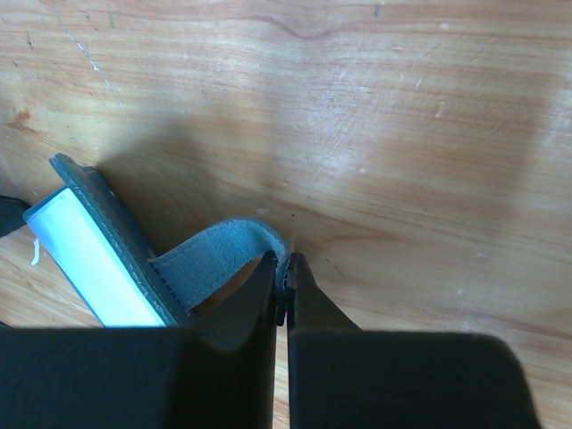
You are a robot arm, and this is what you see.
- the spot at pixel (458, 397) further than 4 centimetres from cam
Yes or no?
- No.
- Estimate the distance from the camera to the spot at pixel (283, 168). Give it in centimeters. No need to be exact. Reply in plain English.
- The camera sees the spot at pixel (283, 168) at a depth of 14 centimetres.
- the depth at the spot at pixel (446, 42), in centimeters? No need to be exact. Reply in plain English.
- As far as I can tell, the spot at pixel (446, 42) is 9 centimetres from the camera.
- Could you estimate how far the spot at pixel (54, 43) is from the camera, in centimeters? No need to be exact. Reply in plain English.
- The depth of the spot at pixel (54, 43) is 16 centimetres.
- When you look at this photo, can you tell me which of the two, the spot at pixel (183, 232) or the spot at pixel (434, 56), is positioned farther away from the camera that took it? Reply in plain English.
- For the spot at pixel (183, 232) versus the spot at pixel (434, 56), the deeper object is the spot at pixel (183, 232).
